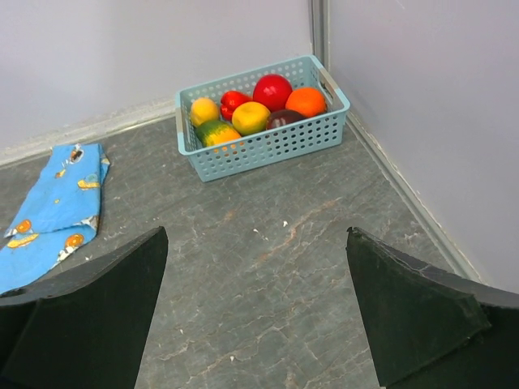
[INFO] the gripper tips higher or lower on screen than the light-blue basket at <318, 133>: lower
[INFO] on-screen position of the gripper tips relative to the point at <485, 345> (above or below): above
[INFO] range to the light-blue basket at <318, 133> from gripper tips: 43.0 cm
